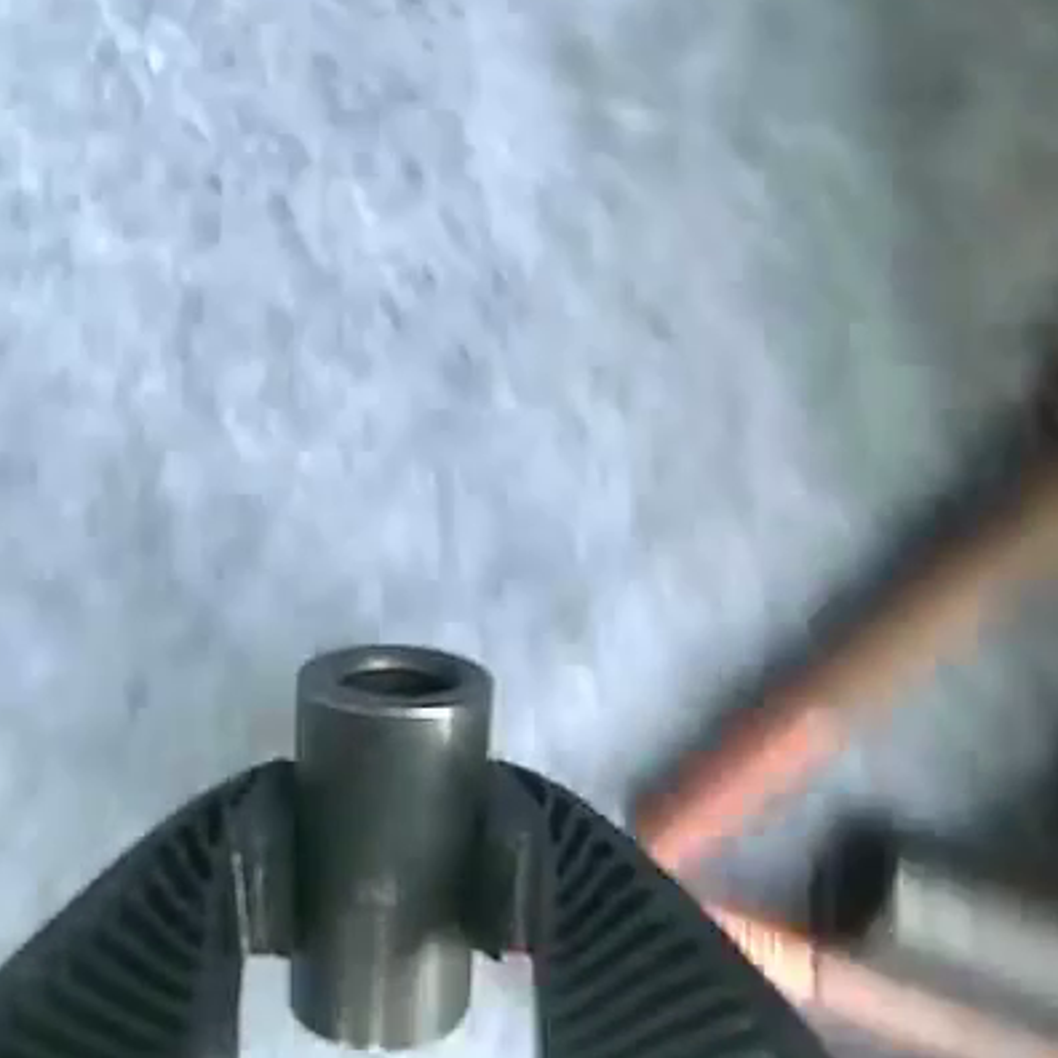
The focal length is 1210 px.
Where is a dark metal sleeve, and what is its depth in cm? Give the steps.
Position in the image: (391, 738)
Opposite edges: (384, 1048), (395, 647)
Size in pixels = √((395 − 384)² + (1048 − 647)²) = 401 px
Real size ≈ 3.8 cm
Distance = focal length × real size / size in pixels = 1210 × 3.8 / 401 = 11.5 cm
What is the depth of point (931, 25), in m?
0.13
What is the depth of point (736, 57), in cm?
13.0
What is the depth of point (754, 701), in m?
0.15
